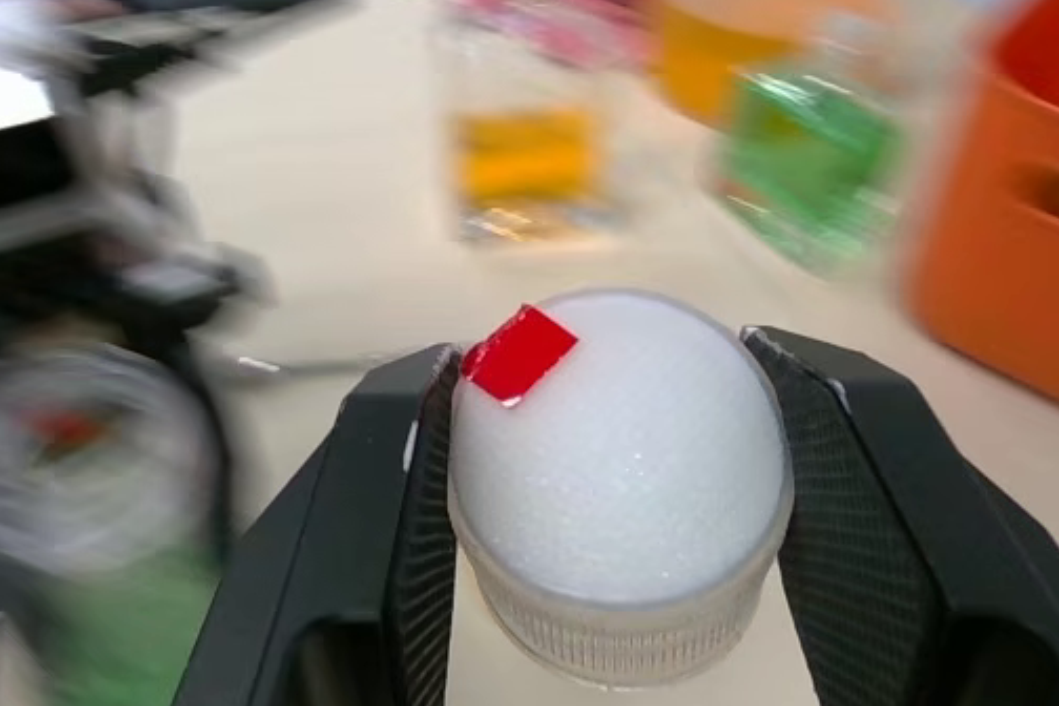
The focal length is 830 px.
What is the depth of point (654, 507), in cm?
7.9
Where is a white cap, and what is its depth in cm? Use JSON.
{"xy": [620, 473], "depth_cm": 8.1}
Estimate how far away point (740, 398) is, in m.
0.086
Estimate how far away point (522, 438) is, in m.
0.085
